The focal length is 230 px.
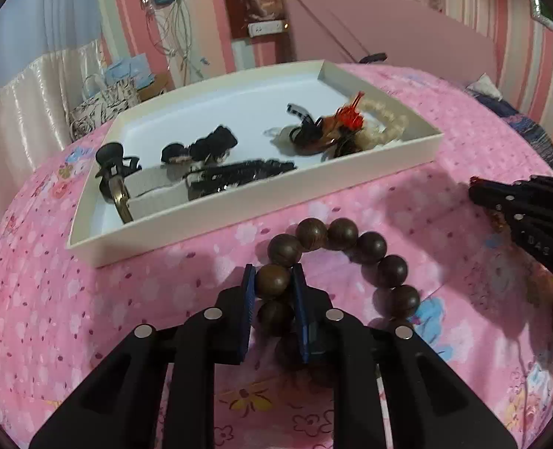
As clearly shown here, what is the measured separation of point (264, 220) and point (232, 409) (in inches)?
4.73

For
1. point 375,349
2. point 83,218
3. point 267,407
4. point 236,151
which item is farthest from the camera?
point 236,151

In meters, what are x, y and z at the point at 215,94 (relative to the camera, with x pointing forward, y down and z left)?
(0.286, -0.190, 0.088)

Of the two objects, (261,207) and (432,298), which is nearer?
(432,298)

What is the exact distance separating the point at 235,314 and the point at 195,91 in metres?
0.31

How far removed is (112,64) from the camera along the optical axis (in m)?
0.60

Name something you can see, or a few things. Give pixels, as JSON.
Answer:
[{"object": "wooden bead bracelet", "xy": [362, 253]}]

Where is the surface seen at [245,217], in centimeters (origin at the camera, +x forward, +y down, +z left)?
(15.3, -0.5, 2.1)

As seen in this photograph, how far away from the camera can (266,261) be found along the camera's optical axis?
0.14 m

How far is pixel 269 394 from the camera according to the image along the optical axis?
9.0cm

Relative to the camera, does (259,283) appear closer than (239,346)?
No

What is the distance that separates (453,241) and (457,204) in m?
0.04

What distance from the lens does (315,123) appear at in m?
0.18

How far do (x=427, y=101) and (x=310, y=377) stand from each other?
372 millimetres

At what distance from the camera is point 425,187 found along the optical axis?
163mm

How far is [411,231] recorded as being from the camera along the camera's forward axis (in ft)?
0.46

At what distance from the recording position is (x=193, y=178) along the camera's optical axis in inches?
5.75

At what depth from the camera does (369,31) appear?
711 millimetres
